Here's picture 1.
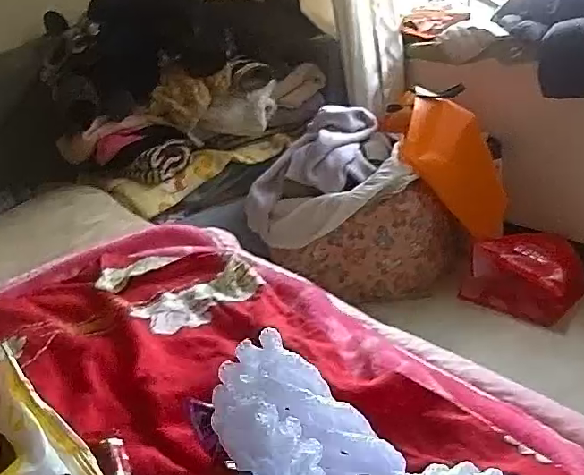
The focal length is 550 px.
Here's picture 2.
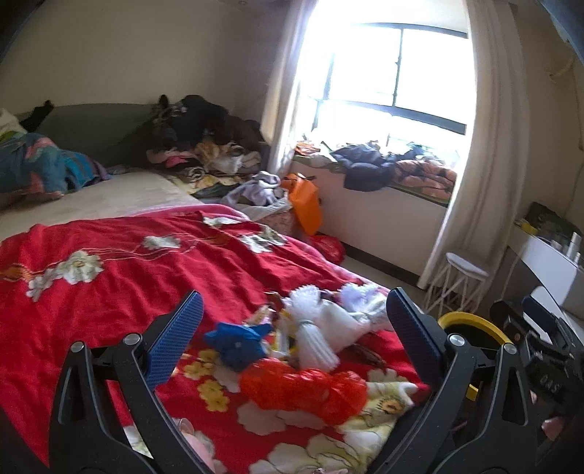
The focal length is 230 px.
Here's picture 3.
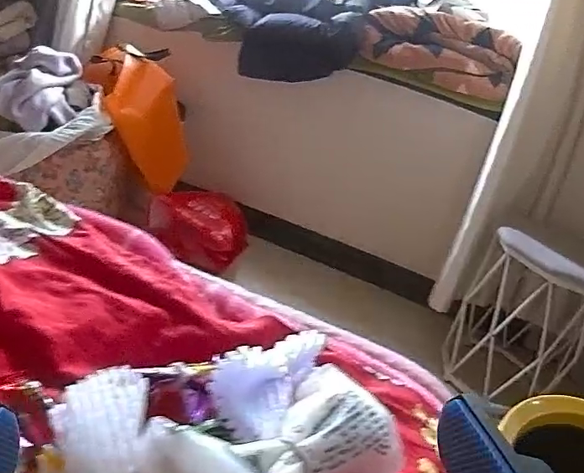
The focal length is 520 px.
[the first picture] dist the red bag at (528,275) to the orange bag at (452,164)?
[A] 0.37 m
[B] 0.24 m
[A]
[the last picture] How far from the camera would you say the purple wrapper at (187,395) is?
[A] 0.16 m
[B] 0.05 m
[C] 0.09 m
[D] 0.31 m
[D]
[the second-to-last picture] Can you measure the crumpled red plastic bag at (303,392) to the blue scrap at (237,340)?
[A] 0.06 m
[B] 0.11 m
[B]
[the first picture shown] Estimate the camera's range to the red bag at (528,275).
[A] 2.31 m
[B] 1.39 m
[B]
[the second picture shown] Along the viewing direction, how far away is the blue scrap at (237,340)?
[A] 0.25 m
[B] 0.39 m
[A]
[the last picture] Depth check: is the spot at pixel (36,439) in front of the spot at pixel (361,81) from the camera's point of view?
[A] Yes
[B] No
[A]
